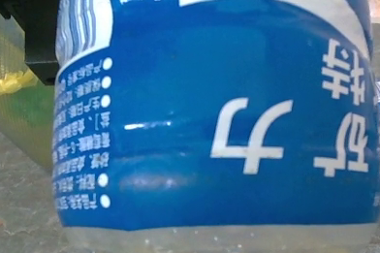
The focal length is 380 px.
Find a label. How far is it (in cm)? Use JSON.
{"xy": [213, 105], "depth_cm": 5.7}
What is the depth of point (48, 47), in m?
0.119
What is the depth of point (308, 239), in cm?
6.3
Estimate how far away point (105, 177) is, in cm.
6.1
